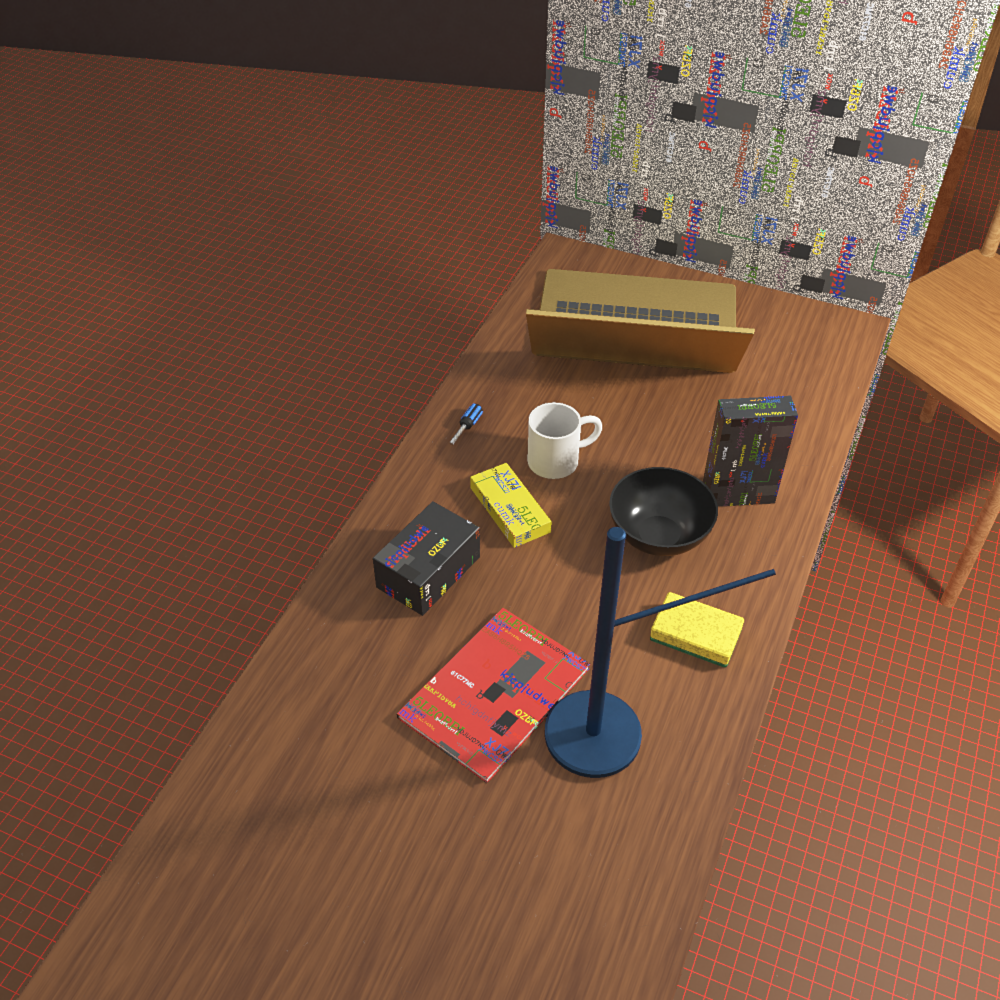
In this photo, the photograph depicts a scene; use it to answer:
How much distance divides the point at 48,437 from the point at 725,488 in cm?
169.6

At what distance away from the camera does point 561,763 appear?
1.344 metres

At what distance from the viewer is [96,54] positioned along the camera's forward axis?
3857mm

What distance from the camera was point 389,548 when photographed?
149.2 cm

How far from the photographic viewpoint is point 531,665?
143.3 centimetres

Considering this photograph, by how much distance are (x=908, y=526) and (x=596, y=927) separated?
1.513 metres

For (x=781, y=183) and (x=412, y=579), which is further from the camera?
(x=781, y=183)

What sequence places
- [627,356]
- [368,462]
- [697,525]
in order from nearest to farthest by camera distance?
[697,525] → [627,356] → [368,462]

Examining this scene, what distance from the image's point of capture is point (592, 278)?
1.957 m

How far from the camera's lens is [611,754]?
53.00 inches

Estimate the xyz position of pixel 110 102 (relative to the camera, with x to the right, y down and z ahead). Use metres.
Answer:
(-1.217, -1.242, 3.647)

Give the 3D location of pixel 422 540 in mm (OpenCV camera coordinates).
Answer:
(-100, 52, 1501)

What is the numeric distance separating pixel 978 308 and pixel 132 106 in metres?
2.632

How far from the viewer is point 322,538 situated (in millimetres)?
2442

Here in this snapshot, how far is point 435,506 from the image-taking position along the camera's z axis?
1541 mm

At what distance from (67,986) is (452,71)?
3.136 metres

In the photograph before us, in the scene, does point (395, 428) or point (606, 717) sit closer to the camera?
point (606, 717)
